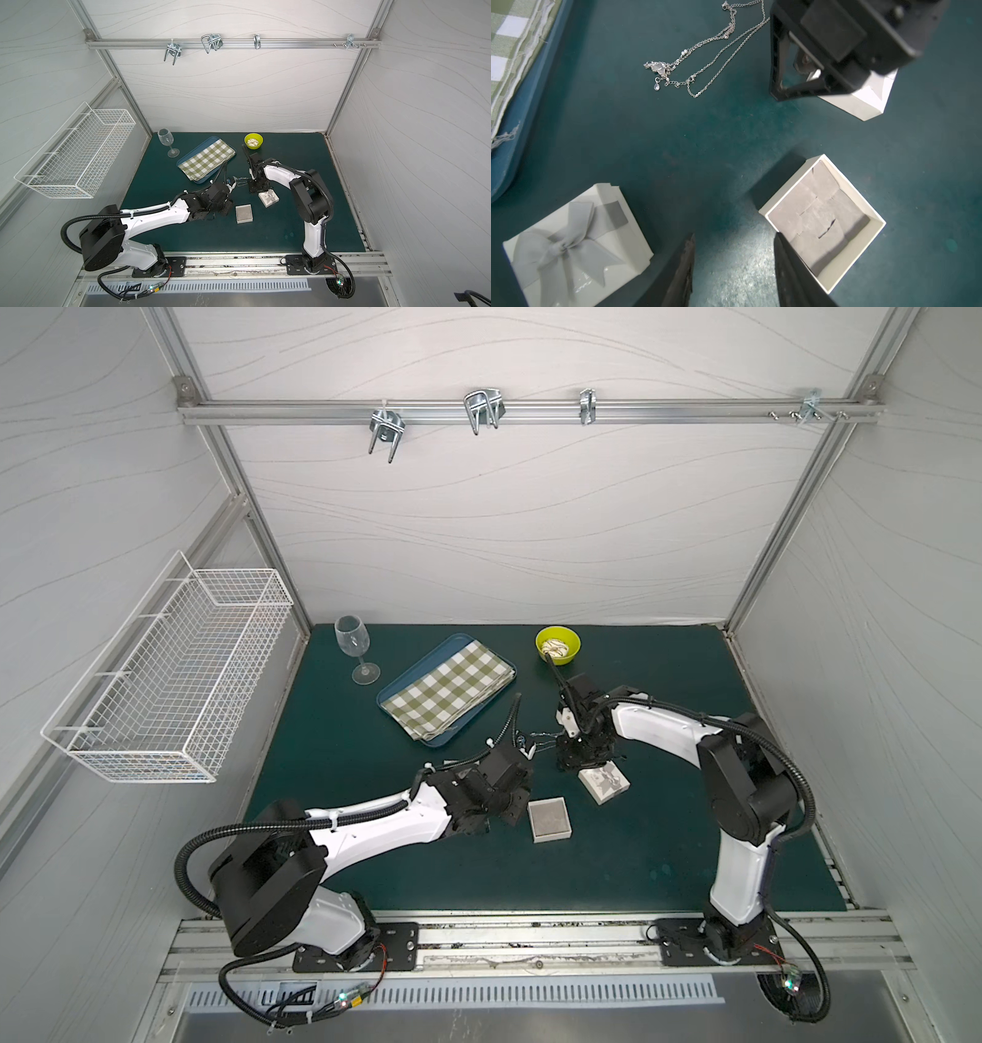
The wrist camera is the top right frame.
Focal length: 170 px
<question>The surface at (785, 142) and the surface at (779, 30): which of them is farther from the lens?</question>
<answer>the surface at (785, 142)</answer>
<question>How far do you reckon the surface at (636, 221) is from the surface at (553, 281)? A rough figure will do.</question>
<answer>0.06 m</answer>
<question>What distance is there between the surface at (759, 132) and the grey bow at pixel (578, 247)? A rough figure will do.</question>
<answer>0.17 m</answer>
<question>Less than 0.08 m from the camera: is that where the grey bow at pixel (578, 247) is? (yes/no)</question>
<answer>no</answer>
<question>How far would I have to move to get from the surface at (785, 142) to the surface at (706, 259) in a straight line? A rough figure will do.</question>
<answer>0.13 m</answer>
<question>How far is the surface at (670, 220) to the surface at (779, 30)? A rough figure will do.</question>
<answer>0.17 m</answer>
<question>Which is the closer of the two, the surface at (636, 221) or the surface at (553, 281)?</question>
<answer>the surface at (553, 281)</answer>
